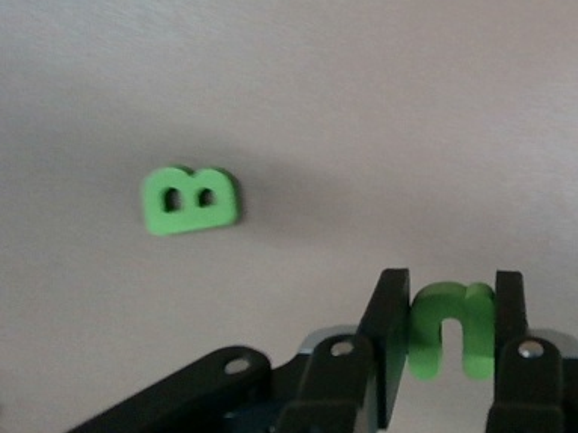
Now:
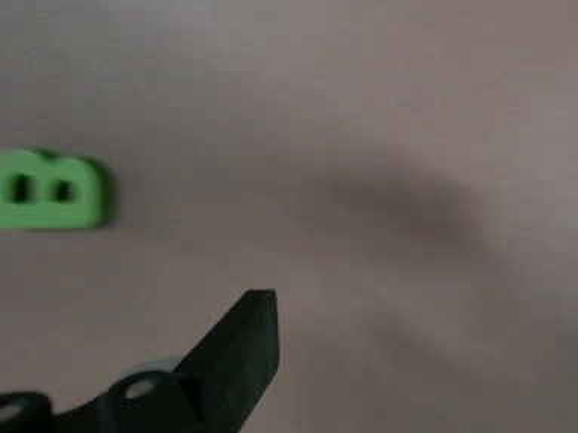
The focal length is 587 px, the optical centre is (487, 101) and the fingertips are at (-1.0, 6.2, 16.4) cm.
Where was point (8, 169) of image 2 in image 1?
[160, 185]
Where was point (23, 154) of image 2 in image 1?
[169, 171]
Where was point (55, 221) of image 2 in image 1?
[201, 223]
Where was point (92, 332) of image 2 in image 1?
[243, 310]
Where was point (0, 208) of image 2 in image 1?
[159, 218]
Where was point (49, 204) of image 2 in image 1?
[195, 210]
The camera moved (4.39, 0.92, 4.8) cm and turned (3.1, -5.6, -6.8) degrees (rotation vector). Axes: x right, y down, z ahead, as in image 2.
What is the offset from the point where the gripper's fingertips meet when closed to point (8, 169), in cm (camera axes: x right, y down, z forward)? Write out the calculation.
In image 1: (160, 185)
Lens distortion: small
Corrected for the turn = (160, 185) rotated by (-3.1, 5.6, 6.8) degrees = (220, 178)
Parallax in x = 220 - 8 = 212 px
Pixels from centre = 220 - 487 = -267 px
Depth = (focal length * move right - pixels from centre * move ahead) / parallax = (587 * 4.39 - (-267) * 4.8) / 212 = (2576.93 - (-1281.6)) / 212 = 3858.53 / 212 = 18.2 cm
Right of the camera = (x - centre x) * depth / focal length = (8 - 487) * 18.2 / 587 = -14.9 cm
Down from the camera = (y - centre y) * depth / focal length = (169 - 101) * 18.2 / 587 = 2.1 cm
From the fingertips = (right, down, depth) - fingertips = (-14.9, 2.1, 18.2) - (-1.0, 6.2, 16.4) = (-13.9, -4.1, 1.8) cm
Would the fingertips close on that exact spot? no
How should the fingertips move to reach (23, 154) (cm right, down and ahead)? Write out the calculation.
In image 1: (169, 171)
Lens distortion: small
Corrected for the turn = (169, 171) rotated by (-3.1, 5.6, 6.8) degrees = (230, 166)
Parallax in x = 230 - 23 = 207 px
Pixels from centre = 230 - 487 = -257 px
Depth = (focal length * move right - pixels from centre * move ahead) / parallax = (587 * 4.39 - (-257) * 4.8) / 207 = (2576.93 - (-1233.6)) / 207 = 3810.53 / 207 = 18.4 cm
Right of the camera ≈ -14.7 cm
Down from the camera ≈ 1.7 cm
From the fingertips = (right, down, depth) - fingertips = (-14.7, 1.7, 18.4) - (-1.0, 6.2, 16.4) = (-13.7, -4.5, 2.0) cm
Would the fingertips close on that exact spot? no
